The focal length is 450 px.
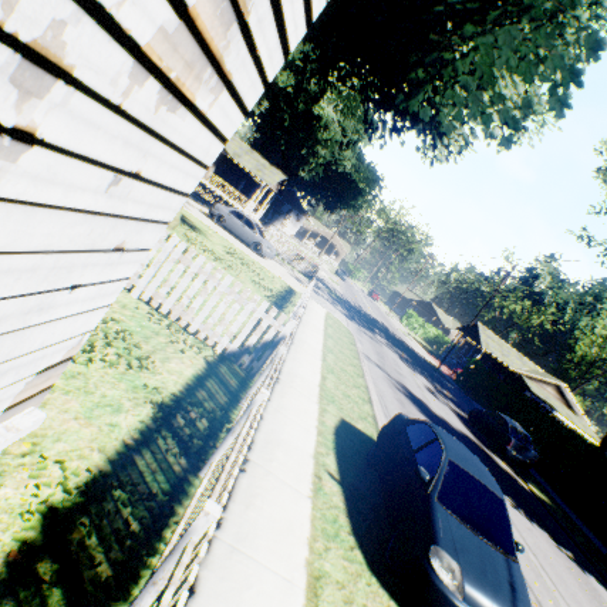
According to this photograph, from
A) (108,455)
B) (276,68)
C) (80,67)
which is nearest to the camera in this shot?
(80,67)

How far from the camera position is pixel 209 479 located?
16.7 ft

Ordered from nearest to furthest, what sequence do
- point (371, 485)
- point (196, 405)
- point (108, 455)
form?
point (108, 455)
point (196, 405)
point (371, 485)

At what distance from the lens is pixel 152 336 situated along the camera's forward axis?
8.57 m

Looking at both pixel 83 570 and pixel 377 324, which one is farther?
pixel 377 324

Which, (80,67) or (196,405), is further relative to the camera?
(196,405)

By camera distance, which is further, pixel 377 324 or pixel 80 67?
pixel 377 324

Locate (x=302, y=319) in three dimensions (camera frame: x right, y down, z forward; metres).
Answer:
(0.04, 0.63, 19.02)

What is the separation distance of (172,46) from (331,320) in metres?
22.6

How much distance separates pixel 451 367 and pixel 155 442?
5190 cm

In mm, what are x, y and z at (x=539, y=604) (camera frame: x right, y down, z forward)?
(4647, 5909, 8535)

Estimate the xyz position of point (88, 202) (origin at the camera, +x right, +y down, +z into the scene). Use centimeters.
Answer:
(-94, -45, 216)

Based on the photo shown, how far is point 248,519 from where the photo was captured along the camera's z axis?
17.8ft

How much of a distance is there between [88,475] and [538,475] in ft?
79.0

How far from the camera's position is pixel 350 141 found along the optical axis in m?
52.3

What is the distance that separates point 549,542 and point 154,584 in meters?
13.9

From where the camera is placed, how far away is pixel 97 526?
4.28 meters

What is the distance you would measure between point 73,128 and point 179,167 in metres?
1.06

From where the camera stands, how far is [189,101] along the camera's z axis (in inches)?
91.5

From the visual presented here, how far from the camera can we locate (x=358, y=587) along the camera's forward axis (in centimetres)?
550

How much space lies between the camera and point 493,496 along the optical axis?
7.19 metres

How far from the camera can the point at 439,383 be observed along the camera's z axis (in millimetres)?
32253

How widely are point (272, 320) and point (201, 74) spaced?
7507mm
